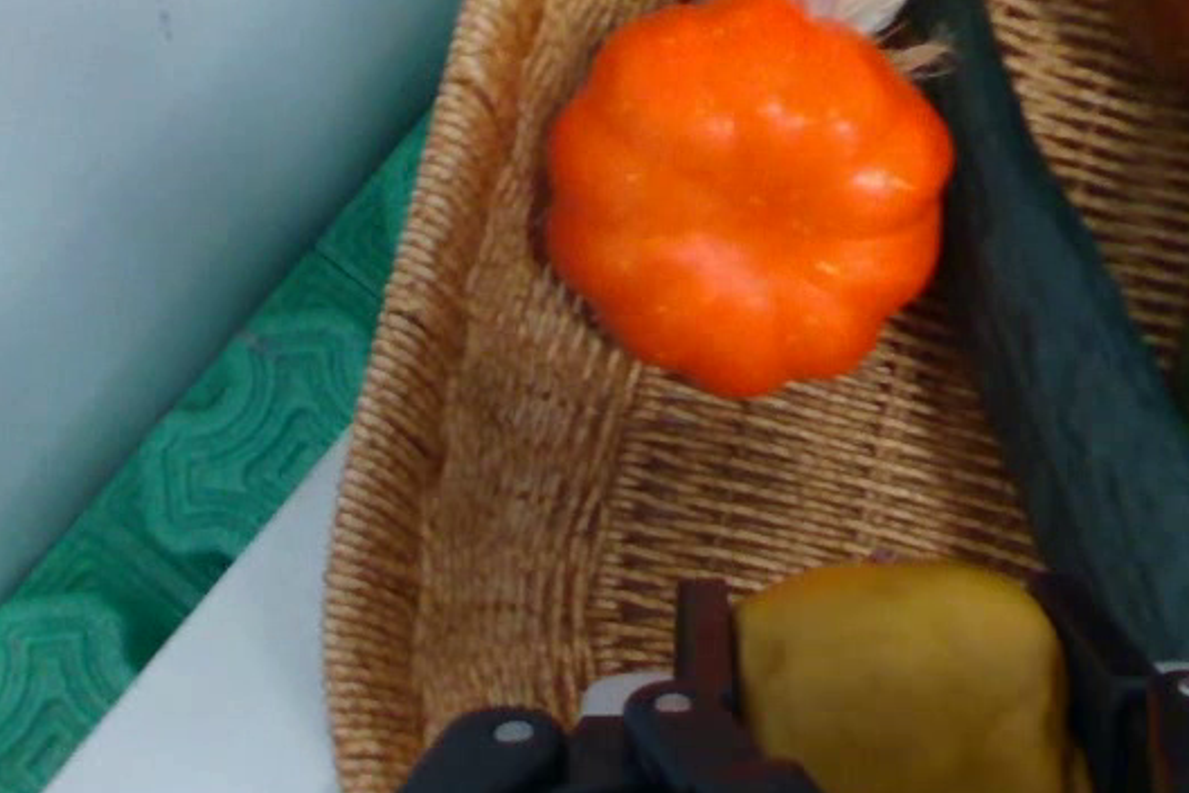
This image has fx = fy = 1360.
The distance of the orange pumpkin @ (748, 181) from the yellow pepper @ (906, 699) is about 5.6 in.
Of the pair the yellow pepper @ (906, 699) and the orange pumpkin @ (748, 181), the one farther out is the orange pumpkin.
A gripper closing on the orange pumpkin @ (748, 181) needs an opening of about 3.3 in.
